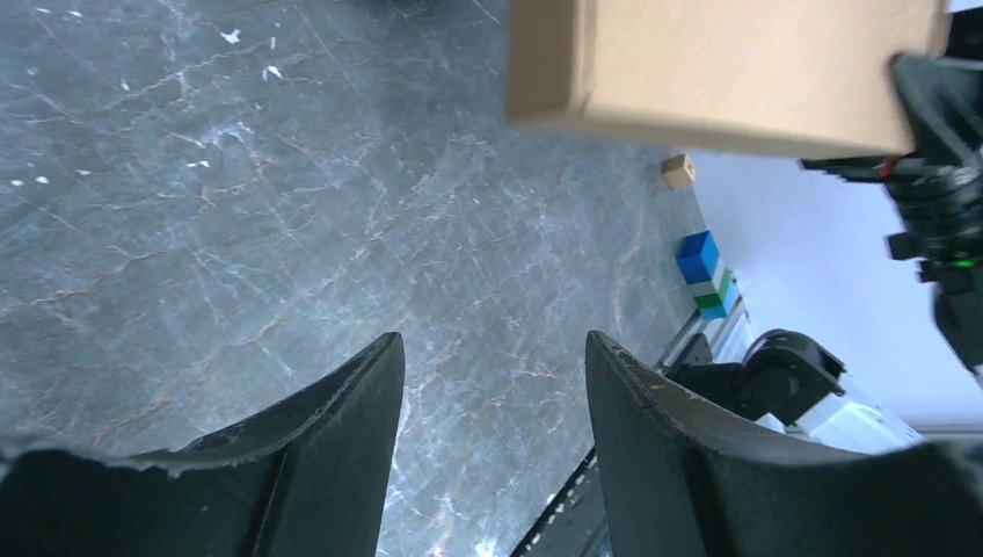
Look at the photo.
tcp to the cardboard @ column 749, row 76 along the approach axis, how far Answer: Approx. 136 mm
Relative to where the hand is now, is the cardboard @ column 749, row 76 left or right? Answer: Right
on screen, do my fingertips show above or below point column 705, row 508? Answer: Above
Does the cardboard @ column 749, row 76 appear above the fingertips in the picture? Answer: Yes
